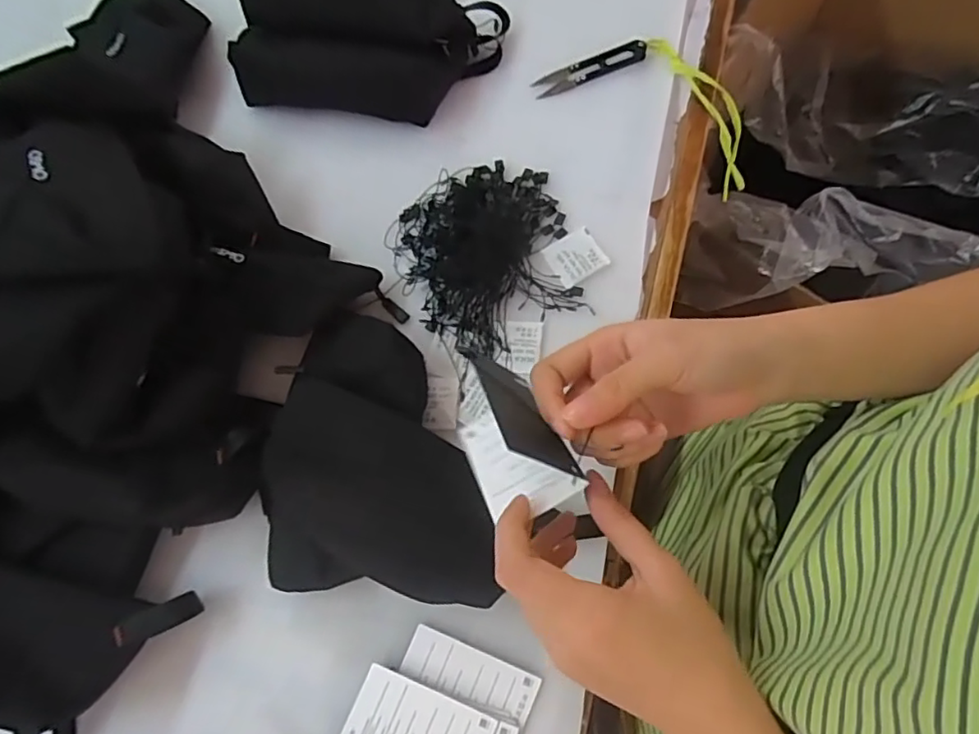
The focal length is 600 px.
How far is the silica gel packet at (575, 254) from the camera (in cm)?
47.1
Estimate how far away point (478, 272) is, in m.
0.442
